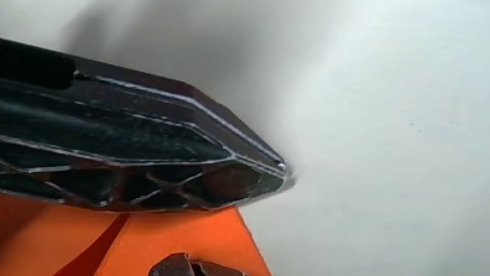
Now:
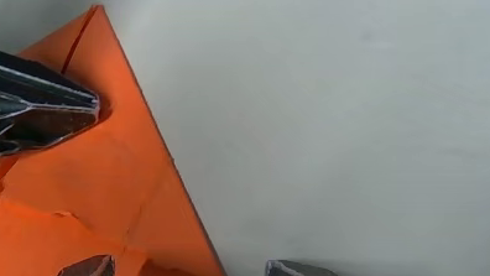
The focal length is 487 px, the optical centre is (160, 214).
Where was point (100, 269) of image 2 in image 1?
on the gripper
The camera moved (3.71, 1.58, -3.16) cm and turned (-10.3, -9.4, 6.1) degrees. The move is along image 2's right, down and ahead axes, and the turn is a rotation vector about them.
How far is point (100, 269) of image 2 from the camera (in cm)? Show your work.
Same point in image 1: it moves with the camera, so can't triangulate
Depth by eye ~ 8.6 cm
